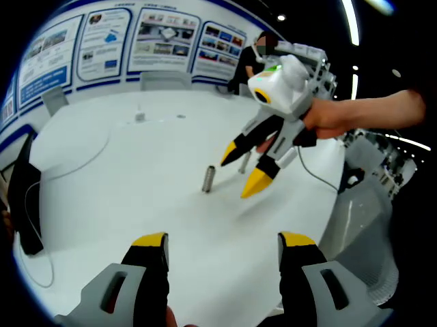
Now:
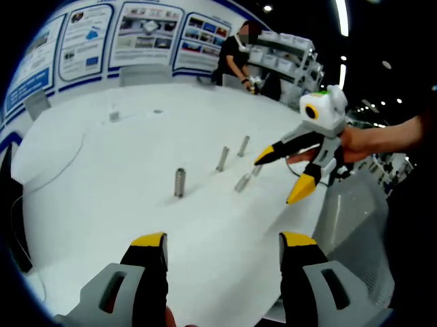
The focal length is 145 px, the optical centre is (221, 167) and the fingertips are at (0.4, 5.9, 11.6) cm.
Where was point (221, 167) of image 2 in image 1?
[243, 170]
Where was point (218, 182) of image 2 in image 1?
[239, 183]
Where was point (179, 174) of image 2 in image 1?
[209, 171]
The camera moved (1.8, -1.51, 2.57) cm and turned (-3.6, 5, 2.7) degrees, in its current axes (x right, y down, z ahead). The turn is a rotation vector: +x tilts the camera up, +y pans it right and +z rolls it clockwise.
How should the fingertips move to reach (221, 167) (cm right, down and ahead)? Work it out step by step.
In image 1: (243, 170)
Lens distortion: small
Corrected for the turn = (243, 170) rotated by (3.6, -5, -2.7) degrees = (230, 160)
Shift in x = 230 - 221 = 9 px, too small to triangulate
Depth: about 30.7 cm
Right of the camera: about 0.1 cm
Down from the camera: about 0.2 cm
Offset = (right, down, depth) - fingertips = (0.1, 0.2, 30.7) - (0.4, 5.9, 11.6) = (-0.3, -5.7, 19.1) cm
Between the fingers? no
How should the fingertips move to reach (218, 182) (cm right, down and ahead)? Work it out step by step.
In image 1: (239, 183)
Lens distortion: small
Corrected for the turn = (239, 183) rotated by (3.6, -5, -2.7) degrees = (227, 173)
Shift in x = 227 - 218 = 9 px, too small to triangulate
Depth: about 28.6 cm
Right of the camera = (x - centre x) * depth / focal length = (218 - 221) * 28.6 / 145 = -0.6 cm
Down from the camera = (y - centre y) * depth / focal length = (182 - 167) * 28.6 / 145 = 3.0 cm
Offset = (right, down, depth) - fingertips = (-0.6, 3.0, 28.6) - (0.4, 5.9, 11.6) = (-1.0, -2.9, 17.0) cm
Between the fingers? no
